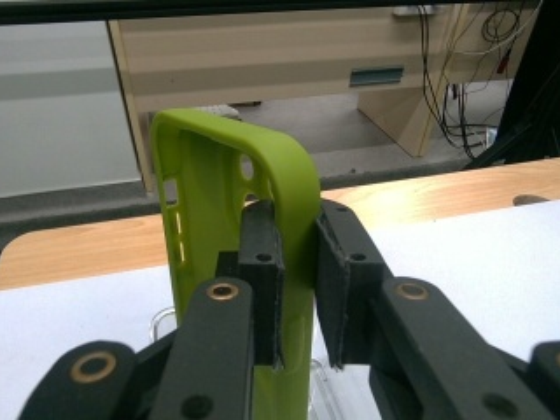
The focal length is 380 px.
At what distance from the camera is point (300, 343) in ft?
0.38

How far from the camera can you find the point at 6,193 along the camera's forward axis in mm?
1270

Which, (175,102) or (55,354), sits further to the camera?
(175,102)

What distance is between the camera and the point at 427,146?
1.76 m

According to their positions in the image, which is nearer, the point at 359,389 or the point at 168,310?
the point at 359,389

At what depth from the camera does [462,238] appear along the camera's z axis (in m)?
0.35

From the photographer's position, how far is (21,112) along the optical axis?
1.13 metres

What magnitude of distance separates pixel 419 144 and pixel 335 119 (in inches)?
19.28

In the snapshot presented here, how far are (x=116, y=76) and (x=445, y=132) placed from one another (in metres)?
1.36

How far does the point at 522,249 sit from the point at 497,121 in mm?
1664

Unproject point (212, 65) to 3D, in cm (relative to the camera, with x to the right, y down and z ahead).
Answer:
(-22.7, -48.4, 125.1)

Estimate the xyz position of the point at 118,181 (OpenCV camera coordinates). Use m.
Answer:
(-0.605, -0.108, 1.371)

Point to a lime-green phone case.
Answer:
(233,202)

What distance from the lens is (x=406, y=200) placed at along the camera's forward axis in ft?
1.42

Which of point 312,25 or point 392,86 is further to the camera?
point 392,86

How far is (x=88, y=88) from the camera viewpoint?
1144 millimetres

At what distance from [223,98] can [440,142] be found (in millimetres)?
1024

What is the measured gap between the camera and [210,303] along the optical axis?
0.223 feet
